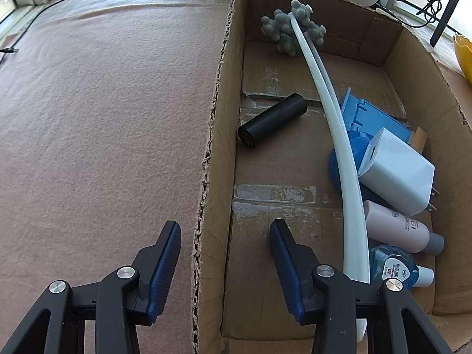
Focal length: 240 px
The z-distance from the camera to the white looped massager located at (331, 123) is 12 cm.
Looking at the white charger located at (396, 174) and the black cylinder located at (272, 121), the one further back is the black cylinder.
The camera sees the cardboard box located at (214, 123) at a depth of 9 cm.
